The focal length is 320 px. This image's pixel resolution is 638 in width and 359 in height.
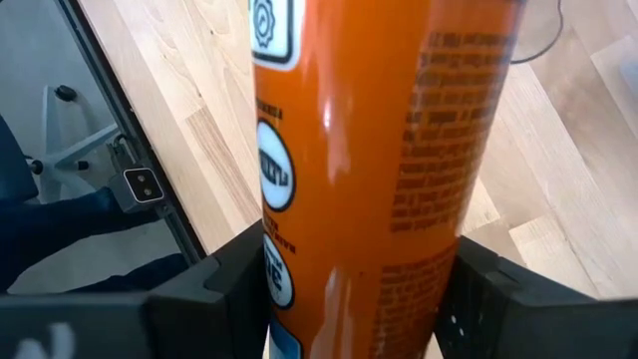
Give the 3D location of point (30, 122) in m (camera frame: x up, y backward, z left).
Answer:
(0.251, -1.392, 1.256)

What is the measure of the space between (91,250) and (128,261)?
172 millimetres

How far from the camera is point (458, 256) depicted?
0.247ft

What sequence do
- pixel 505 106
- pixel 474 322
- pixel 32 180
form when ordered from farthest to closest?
pixel 32 180, pixel 505 106, pixel 474 322

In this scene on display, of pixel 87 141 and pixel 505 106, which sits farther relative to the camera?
pixel 87 141

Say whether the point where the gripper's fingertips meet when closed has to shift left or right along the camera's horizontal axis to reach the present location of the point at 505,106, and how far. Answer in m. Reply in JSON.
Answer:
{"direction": "right", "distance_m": 0.175}

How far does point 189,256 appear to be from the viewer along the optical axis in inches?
15.97

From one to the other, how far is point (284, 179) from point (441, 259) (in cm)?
3.8

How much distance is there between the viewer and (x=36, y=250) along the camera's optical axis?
0.813 metres

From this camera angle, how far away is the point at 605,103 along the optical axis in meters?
0.300

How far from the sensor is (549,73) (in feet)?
1.015

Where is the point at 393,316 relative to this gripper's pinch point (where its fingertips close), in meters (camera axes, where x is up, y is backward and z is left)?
(-0.011, 0.039, -0.005)

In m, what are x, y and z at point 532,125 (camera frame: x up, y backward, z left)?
(0.054, -0.315, -0.209)

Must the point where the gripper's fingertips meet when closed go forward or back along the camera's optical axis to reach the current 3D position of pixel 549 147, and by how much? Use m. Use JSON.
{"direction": "forward", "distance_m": 0.203}

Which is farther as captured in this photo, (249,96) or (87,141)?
(87,141)

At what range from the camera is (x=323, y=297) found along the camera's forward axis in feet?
0.221

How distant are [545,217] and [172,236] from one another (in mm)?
430

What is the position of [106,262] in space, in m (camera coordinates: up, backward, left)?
(-0.319, -1.233, 0.820)

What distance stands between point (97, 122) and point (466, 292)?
1601mm

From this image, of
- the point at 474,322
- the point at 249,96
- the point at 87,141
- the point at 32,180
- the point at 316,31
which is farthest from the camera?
the point at 87,141

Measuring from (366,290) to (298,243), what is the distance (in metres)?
0.017

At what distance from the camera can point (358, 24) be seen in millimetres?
48

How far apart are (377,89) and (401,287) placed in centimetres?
4.1

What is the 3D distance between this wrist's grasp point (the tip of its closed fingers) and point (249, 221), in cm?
29.6

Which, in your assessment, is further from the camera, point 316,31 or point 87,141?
point 87,141

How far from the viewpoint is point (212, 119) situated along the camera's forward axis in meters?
0.396

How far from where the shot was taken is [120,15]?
16.19 inches
